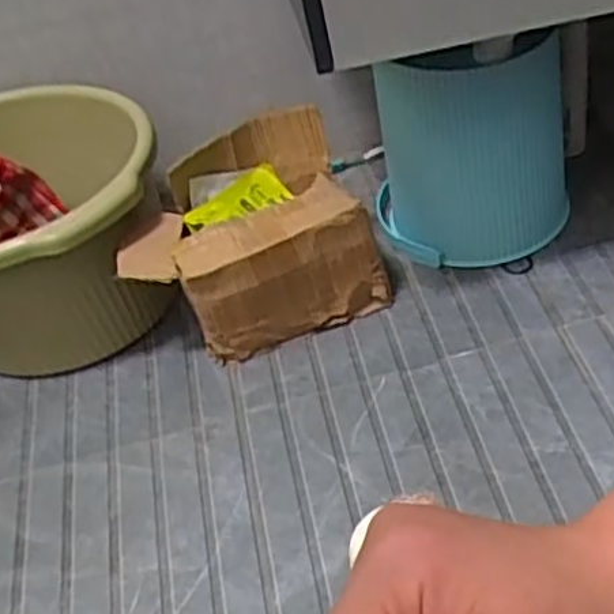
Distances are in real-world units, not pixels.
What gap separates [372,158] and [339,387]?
1.580ft

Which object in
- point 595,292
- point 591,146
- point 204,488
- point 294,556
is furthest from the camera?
point 591,146

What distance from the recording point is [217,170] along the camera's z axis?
1040mm

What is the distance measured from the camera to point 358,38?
751mm

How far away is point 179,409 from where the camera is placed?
1011 mm

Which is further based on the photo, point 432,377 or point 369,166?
point 369,166

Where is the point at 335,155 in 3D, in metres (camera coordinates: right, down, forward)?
(0.055, -0.234, 1.373)

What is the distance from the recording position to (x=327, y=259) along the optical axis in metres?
0.996

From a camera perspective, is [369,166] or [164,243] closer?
[164,243]

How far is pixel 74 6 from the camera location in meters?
1.174

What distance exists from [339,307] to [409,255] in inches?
5.41

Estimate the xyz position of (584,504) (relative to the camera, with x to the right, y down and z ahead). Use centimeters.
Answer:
(28.3, 19.9, 76.5)

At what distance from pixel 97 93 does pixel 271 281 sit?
1.105ft

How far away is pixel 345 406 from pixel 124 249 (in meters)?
0.296

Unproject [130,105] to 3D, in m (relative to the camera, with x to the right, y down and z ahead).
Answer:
(-0.208, -0.240, 1.134)

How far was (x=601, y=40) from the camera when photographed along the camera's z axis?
109.9cm

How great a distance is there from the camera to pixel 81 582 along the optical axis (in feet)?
2.760

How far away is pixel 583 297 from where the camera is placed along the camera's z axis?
3.322ft

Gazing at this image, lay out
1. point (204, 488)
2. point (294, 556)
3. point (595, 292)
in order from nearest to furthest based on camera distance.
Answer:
1. point (294, 556)
2. point (204, 488)
3. point (595, 292)

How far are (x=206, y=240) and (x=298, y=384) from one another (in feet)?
0.632

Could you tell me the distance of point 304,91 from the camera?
1.240m

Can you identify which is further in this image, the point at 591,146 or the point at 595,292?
the point at 591,146

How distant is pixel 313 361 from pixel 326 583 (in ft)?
1.032
